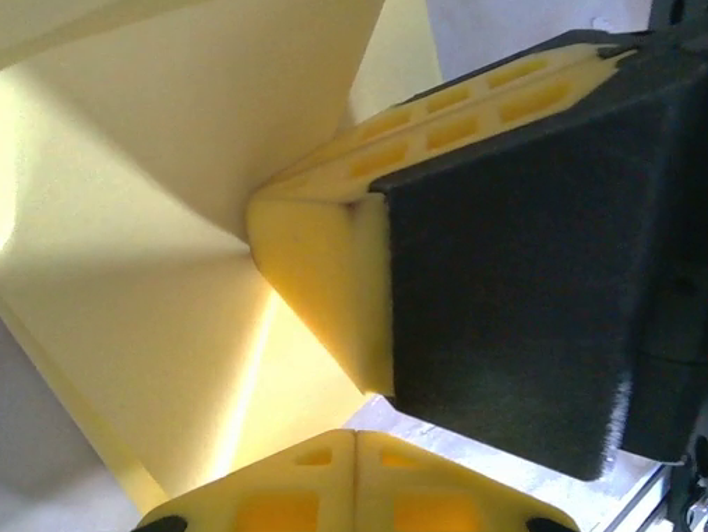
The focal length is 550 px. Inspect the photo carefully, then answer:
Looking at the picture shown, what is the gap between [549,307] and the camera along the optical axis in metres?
0.069

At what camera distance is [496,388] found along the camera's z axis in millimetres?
77

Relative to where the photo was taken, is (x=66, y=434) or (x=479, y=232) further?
(x=66, y=434)

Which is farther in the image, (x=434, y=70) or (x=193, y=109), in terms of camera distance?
(x=434, y=70)

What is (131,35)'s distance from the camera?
81mm

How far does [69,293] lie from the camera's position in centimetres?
8.5

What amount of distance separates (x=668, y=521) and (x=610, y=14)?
0.958 feet

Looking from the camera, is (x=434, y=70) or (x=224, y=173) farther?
(x=434, y=70)

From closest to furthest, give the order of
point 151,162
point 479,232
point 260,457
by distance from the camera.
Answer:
point 479,232, point 151,162, point 260,457

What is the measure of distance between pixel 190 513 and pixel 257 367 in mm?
47

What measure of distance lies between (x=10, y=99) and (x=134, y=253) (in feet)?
0.093

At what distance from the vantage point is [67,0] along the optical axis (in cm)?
7.5

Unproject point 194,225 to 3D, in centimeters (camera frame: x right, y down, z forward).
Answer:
(-2.8, -0.7, 9.5)

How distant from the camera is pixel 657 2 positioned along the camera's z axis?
0.110m

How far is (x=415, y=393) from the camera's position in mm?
80

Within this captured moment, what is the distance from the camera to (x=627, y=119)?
0.056m

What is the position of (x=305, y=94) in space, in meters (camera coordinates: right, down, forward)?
(-0.009, -0.032, 0.102)

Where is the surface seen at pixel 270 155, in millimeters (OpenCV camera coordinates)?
(-15, -20, 101)

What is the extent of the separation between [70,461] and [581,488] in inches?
8.22

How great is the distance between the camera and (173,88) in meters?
0.087

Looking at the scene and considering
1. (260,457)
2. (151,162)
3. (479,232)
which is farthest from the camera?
(260,457)
